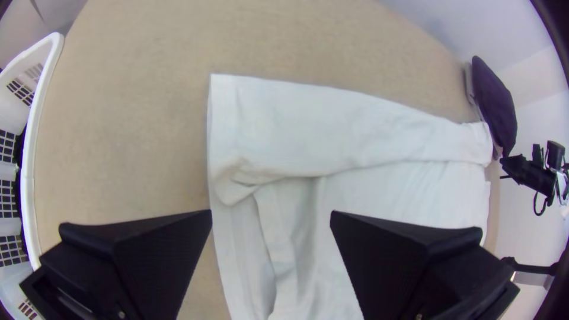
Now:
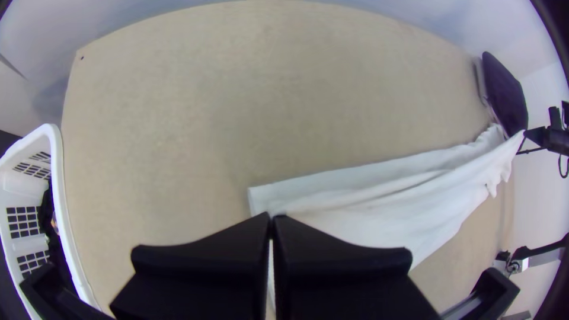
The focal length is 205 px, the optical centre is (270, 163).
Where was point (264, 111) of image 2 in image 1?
[242, 30]
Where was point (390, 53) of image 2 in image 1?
[372, 23]
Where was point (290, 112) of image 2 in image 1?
[265, 35]
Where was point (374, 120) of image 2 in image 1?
[348, 62]
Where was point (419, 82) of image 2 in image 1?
[400, 53]
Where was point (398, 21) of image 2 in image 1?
[387, 8]
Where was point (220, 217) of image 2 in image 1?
[176, 105]
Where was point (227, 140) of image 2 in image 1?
[204, 44]
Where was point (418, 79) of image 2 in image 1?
[399, 51]
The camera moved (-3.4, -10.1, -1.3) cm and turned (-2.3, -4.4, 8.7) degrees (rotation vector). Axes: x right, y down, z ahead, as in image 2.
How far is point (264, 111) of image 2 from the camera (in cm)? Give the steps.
In image 1: (242, 30)
Lens distortion: too large to triangulate
Depth ≈ 20.7 cm
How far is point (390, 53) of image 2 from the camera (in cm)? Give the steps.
In image 1: (372, 23)
Lens distortion: too large to triangulate
Depth ≈ 24.9 cm
